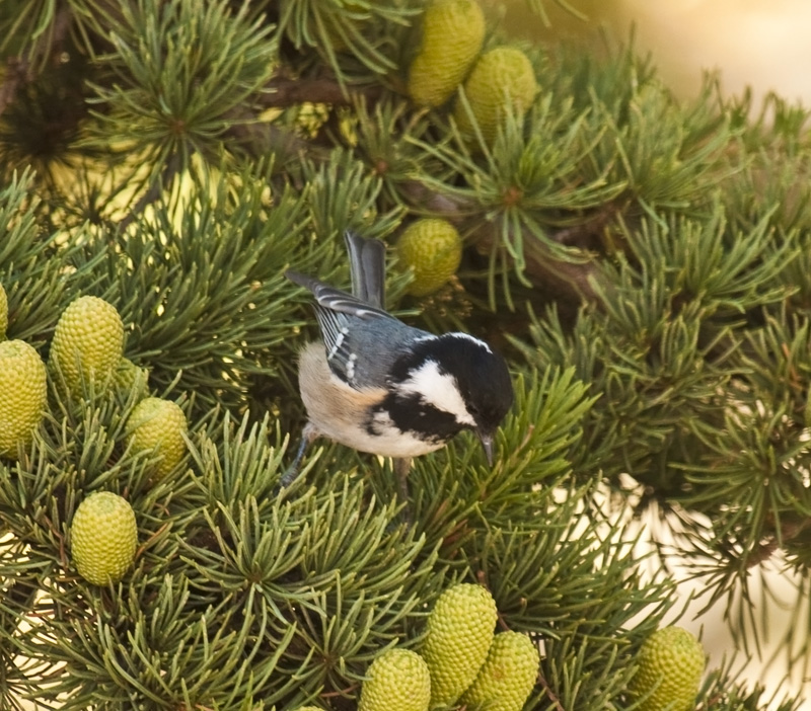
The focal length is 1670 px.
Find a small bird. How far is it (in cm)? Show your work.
Location: (392, 374)
Endpoints: (285, 272), (492, 449)
Apparent size = sqrt((492 - 285)^2 + (449 - 272)^2) = 272 px
Physical size: about 10.5 cm
Distance from the camera = focal length * physical size / apparent size = 1670 * 10.5 / 272 = 64.5 cm
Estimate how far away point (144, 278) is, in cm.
55.7
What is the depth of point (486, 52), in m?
0.63
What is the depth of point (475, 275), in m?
0.63
